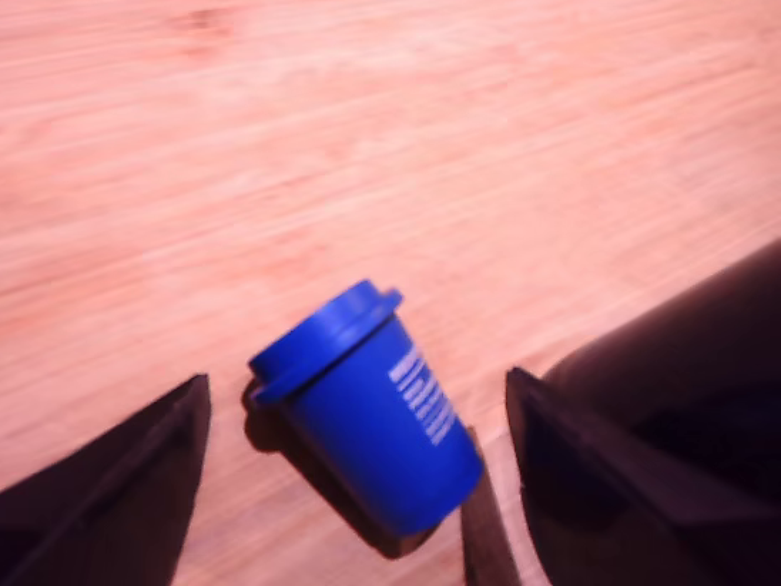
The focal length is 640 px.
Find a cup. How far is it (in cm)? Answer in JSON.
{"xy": [345, 375], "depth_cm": 11.5}
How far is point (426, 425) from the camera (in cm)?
11.9
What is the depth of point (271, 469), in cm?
13.7
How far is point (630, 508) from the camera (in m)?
0.080
